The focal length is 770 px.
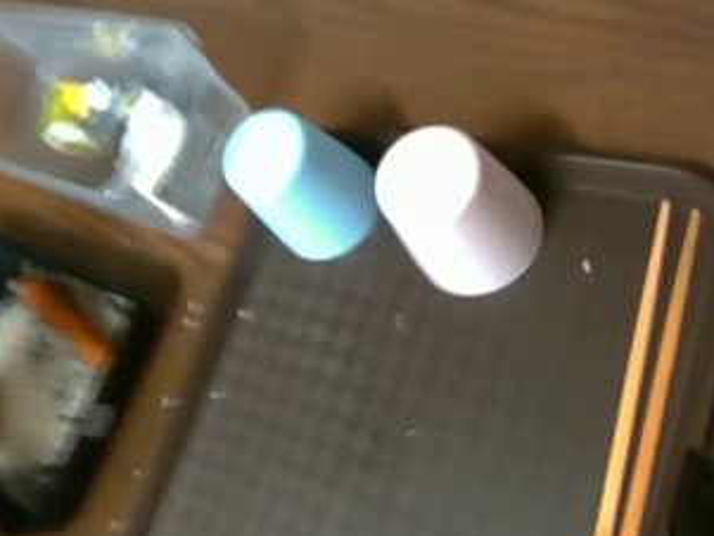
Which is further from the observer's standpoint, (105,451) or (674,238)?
(105,451)

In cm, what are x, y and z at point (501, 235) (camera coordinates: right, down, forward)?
(7.4, -1.7, 40.6)

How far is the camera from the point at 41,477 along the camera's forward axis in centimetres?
54.0

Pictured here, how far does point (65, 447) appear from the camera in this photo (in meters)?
0.519

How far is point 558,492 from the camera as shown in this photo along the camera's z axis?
1.278ft

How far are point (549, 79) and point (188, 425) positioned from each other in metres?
0.315

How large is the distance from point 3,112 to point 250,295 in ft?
1.105

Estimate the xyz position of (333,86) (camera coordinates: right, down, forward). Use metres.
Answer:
(-0.018, -0.131, 0.550)

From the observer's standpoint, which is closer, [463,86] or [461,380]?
[461,380]

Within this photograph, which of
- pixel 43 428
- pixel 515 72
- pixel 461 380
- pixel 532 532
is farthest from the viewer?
pixel 43 428

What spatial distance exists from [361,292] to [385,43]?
185 millimetres

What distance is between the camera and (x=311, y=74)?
56.3 cm

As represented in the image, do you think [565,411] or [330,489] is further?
[330,489]

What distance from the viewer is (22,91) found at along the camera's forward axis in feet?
2.237

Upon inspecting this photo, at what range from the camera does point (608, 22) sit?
46.7cm

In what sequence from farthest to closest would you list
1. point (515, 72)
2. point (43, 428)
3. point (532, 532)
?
point (43, 428), point (515, 72), point (532, 532)

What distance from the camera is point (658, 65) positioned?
444 millimetres

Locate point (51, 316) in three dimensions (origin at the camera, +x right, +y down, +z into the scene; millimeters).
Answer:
(-230, 36, 563)

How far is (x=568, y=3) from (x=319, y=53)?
180 millimetres

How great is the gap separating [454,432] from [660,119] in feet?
0.673

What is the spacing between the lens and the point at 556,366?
0.410m

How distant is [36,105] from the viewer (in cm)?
68.6

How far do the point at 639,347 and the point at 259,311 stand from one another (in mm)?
232
